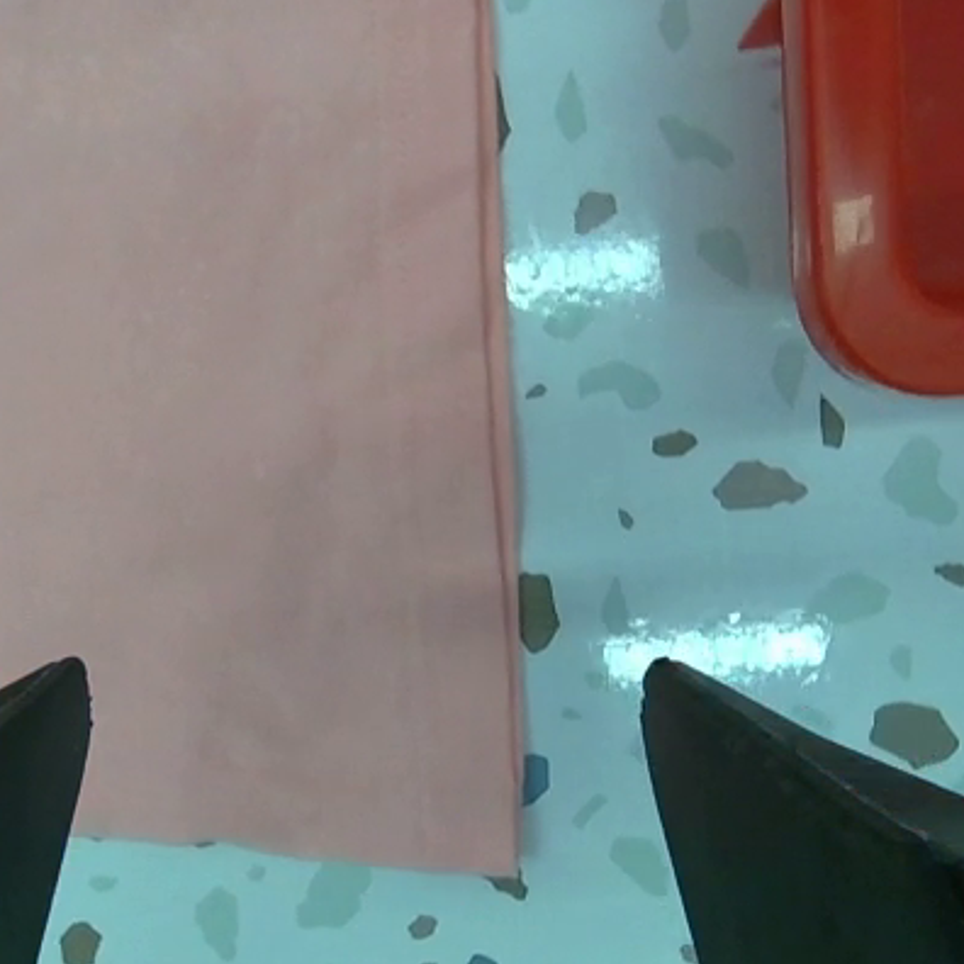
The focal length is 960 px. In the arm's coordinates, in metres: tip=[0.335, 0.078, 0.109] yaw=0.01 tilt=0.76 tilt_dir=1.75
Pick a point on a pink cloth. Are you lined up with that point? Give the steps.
Pink cloth: at (37, 317)
Spot straight below the gripper: (428, 590)
Error right in the image: about -0.102 m
Error up in the image: about 0.070 m
Image right, in the arm's axes = (cos(yaw), sin(yaw)) = (cos(0.01), sin(0.01)) = (1.000, 0.010)
Image up, in the arm's axes = (-sin(yaw), cos(yaw)) = (-0.010, 1.000)
Move = error right * image right + error up * image up = -0.102 * (1.000, 0.010) + 0.070 * (-0.010, 1.000) = (-0.103, 0.069) m
Goal = tip + move = (0.335, 0.078) + (-0.103, 0.069) = (0.232, 0.147) m
Distance to move = sqrt((-0.103)^2 + 0.069^2) = 0.124 m
Lined up (within 0.02 m)? 0.124 >= 0.02, so no
